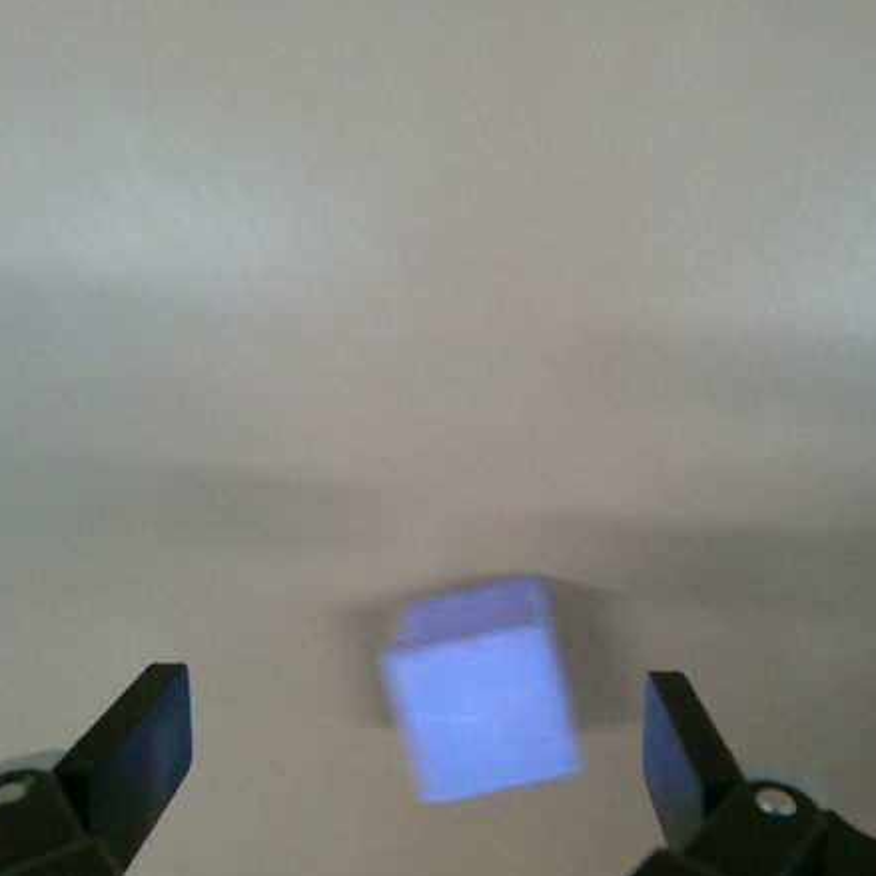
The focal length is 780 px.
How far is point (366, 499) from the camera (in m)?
0.346
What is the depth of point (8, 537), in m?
0.358
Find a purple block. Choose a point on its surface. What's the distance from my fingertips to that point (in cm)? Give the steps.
Where the fingertips would meet: pixel (418, 710), depth ~ 16.4 cm
Purple block: pixel (471, 669), depth ~ 29.4 cm
Forward = object depth - fingertip depth = 29.4 - 16.4 = 13.0 cm
Right of the fingertips ~ 1.2 cm
Down from the fingertips ~ 3.4 cm
Straight-line distance = sqrt(forward**2 + right**2 + down**2) = sqrt(13.0**2 + 1.2**2 + 3.4**2) = 13.5 cm
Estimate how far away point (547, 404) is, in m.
0.335
